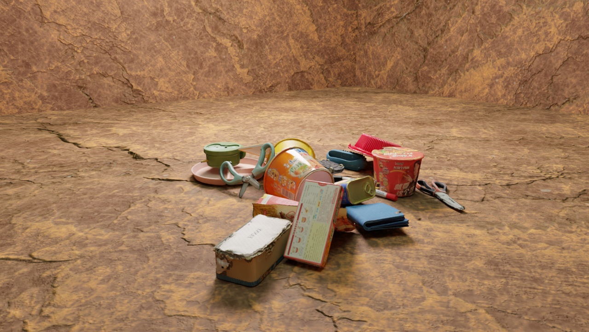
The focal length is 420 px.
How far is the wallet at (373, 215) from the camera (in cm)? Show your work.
Opposite edges: (350, 219), (403, 213)
True size across the view ≈ 11.9 cm
Size in the image = √((403 − 350)² + (219 − 213)²) = 53 px
Depth = focal length × true size ÷ size in the image = 420 × 11.9 ÷ 53 = 94.3 cm
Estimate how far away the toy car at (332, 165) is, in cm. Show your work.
Opposite edges: (318, 161), (343, 170)
True size across the view ≈ 8.3 cm
Size in the image = √((343 − 318)² + (170 − 161)²) = 27 px
Depth = focal length × true size ÷ size in the image = 420 × 8.3 ÷ 27 = 129.1 cm
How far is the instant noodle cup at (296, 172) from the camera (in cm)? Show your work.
Opposite edges: (263, 178), (333, 178)
True size across the view ≈ 16.8 cm
Size in the image = 333 − 263 = 70 px
Depth = focal length × true size ÷ size in the image = 420 × 16.8 ÷ 70 = 100.8 cm
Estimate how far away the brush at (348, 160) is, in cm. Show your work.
Opposite edges: (326, 154), (366, 164)
True size across the view ≈ 13.1 cm
Size in the image = √((366 − 326)² + (164 − 154)²) = 41 px
Depth = focal length × true size ÷ size in the image = 420 × 13.1 ÷ 41 = 134.2 cm
